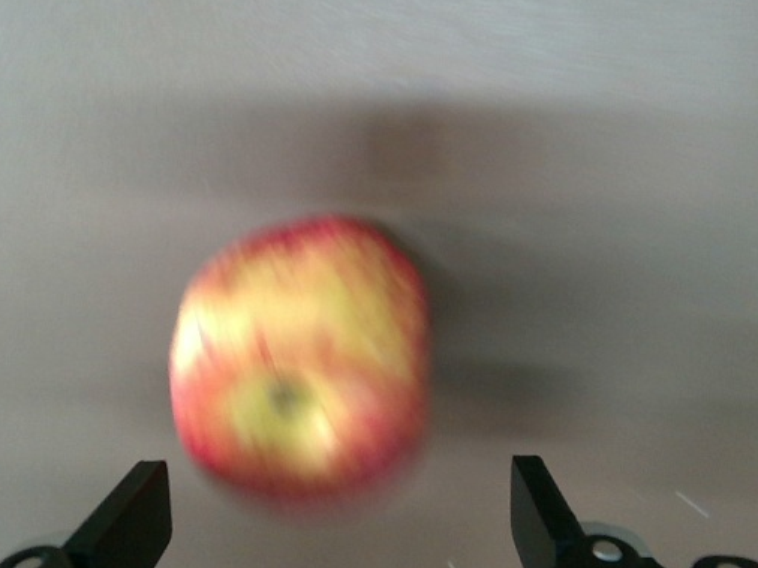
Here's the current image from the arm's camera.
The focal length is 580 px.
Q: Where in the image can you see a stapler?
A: There isn't a stapler in this view.
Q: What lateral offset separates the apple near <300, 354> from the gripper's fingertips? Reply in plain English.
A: My estimate is 0.3 in to the left.
